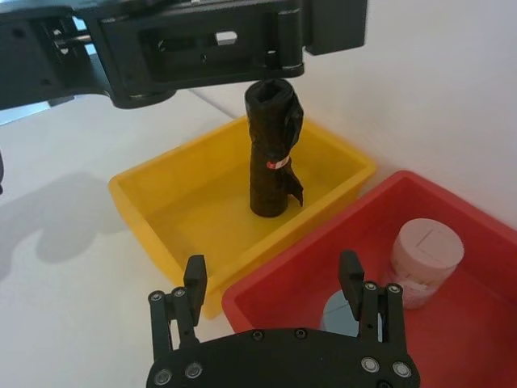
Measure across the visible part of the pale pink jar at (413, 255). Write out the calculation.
Physical size ≈ 5.1 cm
Opposite edges: (395, 239), (444, 282)
Size in the image = √((444 - 395)² + (282 - 239)²) = 65 px
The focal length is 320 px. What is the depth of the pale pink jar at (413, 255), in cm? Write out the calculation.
Distance from the camera = focal length × physical size / size in the image = 320 × 5.1 / 65 = 25.1 cm
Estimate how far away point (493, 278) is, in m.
0.30
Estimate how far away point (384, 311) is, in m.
0.14
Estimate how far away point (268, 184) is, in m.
0.34
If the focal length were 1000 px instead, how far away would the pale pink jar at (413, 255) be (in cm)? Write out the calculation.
Distance from the camera = focal length × physical size / size in the image = 1000 × 5.1 / 65 = 78.5 cm
